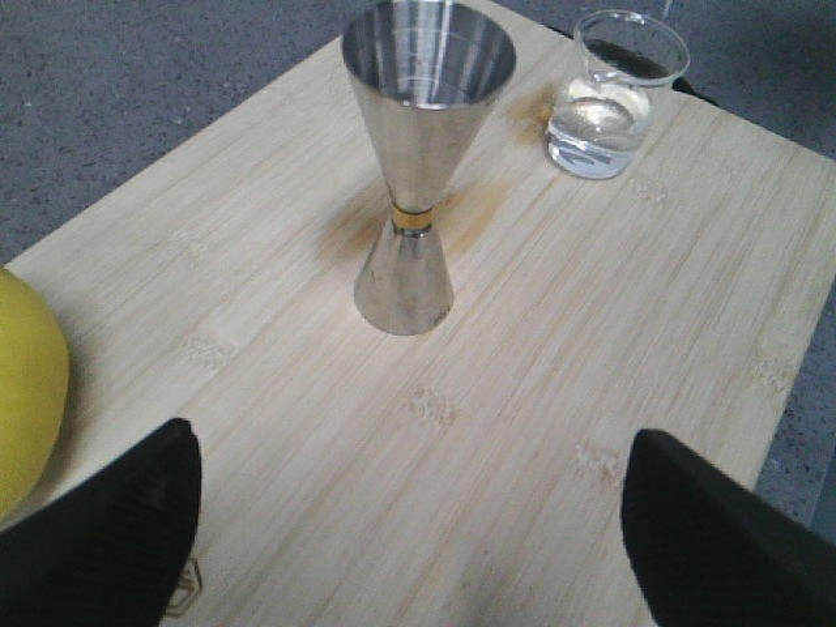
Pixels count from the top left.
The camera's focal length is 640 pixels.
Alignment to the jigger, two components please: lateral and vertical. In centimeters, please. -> right 0.4 centimeters and up 6.7 centimeters
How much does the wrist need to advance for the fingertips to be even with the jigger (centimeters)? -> 10.2 centimeters
